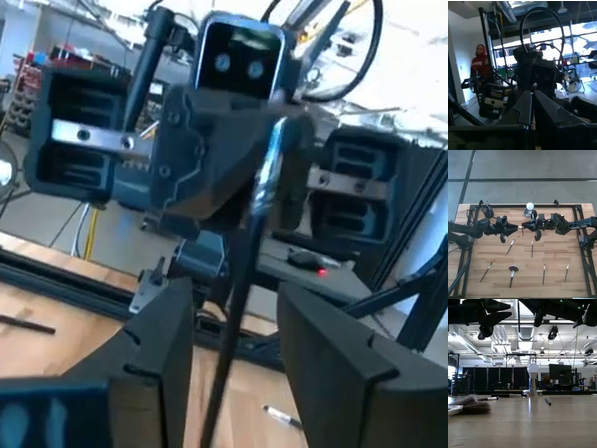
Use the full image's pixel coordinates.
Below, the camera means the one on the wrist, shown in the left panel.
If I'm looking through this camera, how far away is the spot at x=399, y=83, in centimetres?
429.4 centimetres.
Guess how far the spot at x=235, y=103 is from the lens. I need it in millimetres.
About 156 millimetres.
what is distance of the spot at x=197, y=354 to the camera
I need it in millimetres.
Around 595 millimetres.
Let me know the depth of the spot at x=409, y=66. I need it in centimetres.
I'd estimate 425.0 centimetres.
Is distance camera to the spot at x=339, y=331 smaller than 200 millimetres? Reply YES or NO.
YES
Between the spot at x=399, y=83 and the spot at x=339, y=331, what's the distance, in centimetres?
Looks like 482.7 centimetres.
